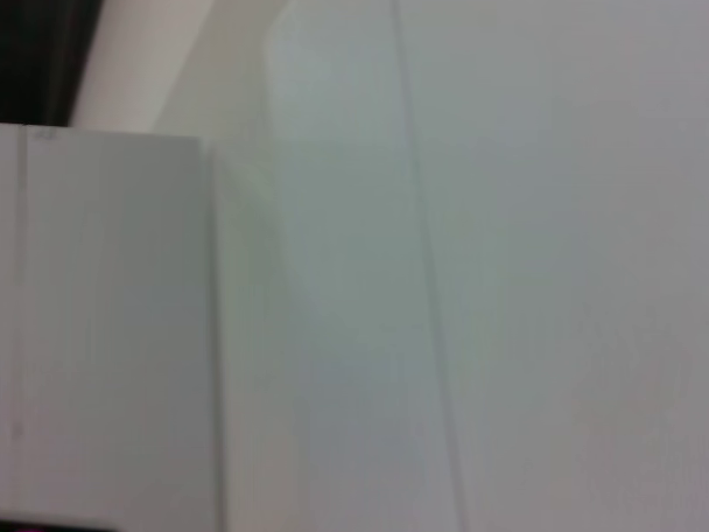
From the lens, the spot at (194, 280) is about 51.6 inches away.
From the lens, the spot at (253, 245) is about 44.0 inches away.
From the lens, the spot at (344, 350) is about 33.3 inches away.
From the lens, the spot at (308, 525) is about 35.9 inches away.
